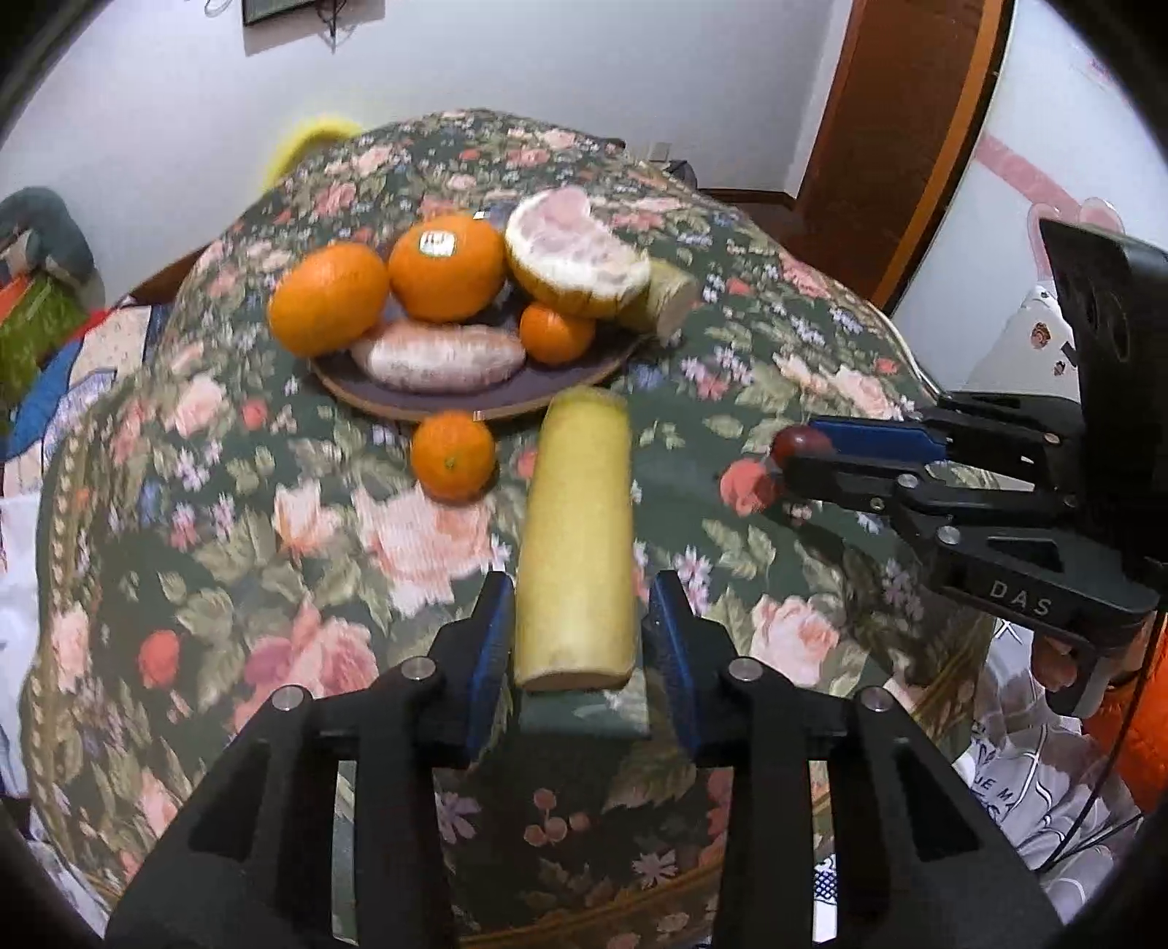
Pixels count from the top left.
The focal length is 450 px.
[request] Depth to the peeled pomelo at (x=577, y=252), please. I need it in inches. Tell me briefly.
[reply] The range from the camera to the peeled pomelo at (x=577, y=252) is 7.2in.
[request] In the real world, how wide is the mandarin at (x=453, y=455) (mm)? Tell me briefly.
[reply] Measured across, the mandarin at (x=453, y=455) comes to 34mm.
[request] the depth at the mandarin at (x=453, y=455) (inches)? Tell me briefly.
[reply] From the lens, the mandarin at (x=453, y=455) is about 6.3in away.
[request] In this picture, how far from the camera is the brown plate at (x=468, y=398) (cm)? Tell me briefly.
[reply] The depth of the brown plate at (x=468, y=398) is 19.9cm.
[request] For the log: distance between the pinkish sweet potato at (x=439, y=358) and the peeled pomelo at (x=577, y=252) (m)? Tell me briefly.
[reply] Straight-line distance, the pinkish sweet potato at (x=439, y=358) to the peeled pomelo at (x=577, y=252): 0.078m.
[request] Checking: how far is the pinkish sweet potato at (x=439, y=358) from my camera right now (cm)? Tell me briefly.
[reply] The pinkish sweet potato at (x=439, y=358) lies at roughly 18.8cm from the camera.
